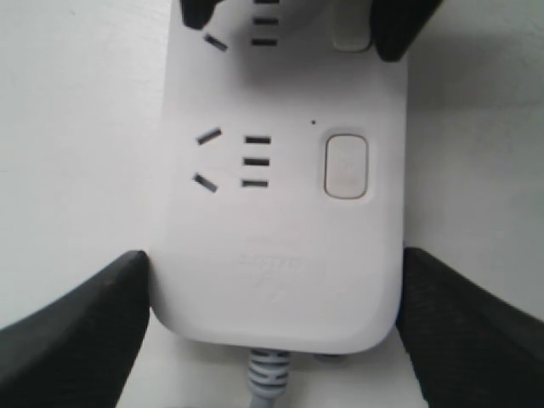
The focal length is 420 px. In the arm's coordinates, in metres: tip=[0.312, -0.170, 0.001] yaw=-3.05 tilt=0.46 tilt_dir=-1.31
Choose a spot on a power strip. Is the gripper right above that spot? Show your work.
Power strip: at (276, 248)
Spot straight below the gripper: (276, 296)
Gap right in the image ≈ 0.001 m
Gap up in the image ≈ 0.014 m
Image right, in the arm's axes = (cos(yaw), sin(yaw)) = (cos(-3.05), sin(-3.05)) = (-0.996, -0.091)
Image up, in the arm's axes = (-sin(yaw), cos(yaw)) = (0.091, -0.996)
Move = gap right · image right + gap up · image up = 0.001 · (-0.996, -0.091) + 0.014 · (0.091, -0.996) = (0.000, -0.014) m
Target = tip + move = (0.312, -0.170) + (0.000, -0.014) = (0.312, -0.184) m
Distance to move = √(0.000² + (-0.014)²) = 0.014 m
Lined up (within 0.02 m)? 0.014 < 0.02, so yes
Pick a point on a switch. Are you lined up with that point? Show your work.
Switch: at (346, 159)
Spot straight below the gripper: (276, 296)
Gap right in the image ≈ 0.020 m
Gap up in the image ≈ 0.038 m
Image right, in the arm's axes = (cos(yaw), sin(yaw)) = (cos(-3.05), sin(-3.05)) = (-0.996, -0.091)
Image up, in the arm's axes = (-sin(yaw), cos(yaw)) = (0.091, -0.996)
Move = gap right · image right + gap up · image up = 0.020 · (-0.996, -0.091) + 0.038 · (0.091, -0.996) = (-0.016, -0.040) m
Target = tip + move = (0.312, -0.170) + (-0.016, -0.040) = (0.296, -0.210) m
Distance to move = √((-0.016)² + (-0.040)²) = 0.043 m
Lined up (within 0.02 m)? 0.043 ≥ 0.02, so no
